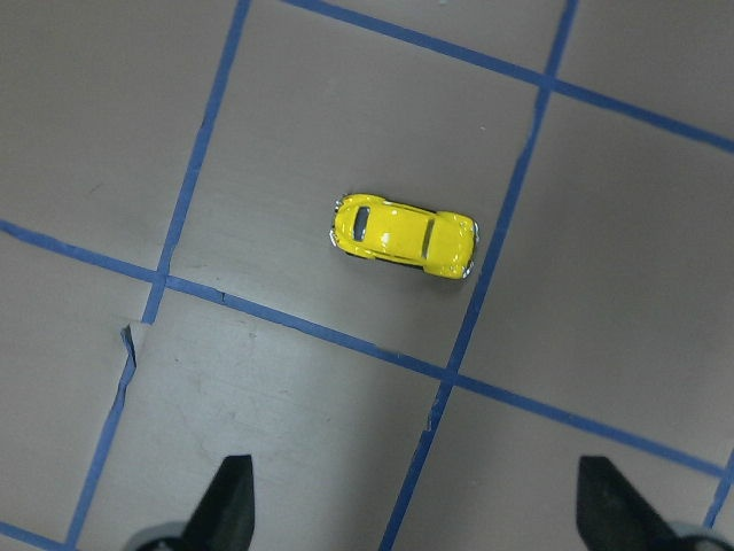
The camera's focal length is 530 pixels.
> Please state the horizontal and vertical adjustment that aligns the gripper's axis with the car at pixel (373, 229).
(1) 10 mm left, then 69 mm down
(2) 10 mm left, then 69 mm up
2
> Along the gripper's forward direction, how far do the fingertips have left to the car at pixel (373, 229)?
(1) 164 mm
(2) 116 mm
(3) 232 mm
3
